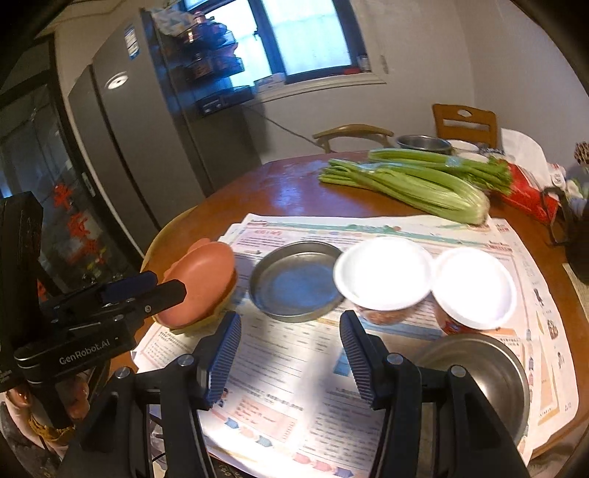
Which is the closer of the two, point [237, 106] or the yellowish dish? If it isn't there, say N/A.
The yellowish dish.
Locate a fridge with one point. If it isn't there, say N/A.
[147, 147]
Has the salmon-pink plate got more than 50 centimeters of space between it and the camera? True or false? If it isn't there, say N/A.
False.
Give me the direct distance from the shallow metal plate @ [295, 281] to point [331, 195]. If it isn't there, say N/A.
~25.3 centimeters.
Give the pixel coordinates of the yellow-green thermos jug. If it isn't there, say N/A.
N/A
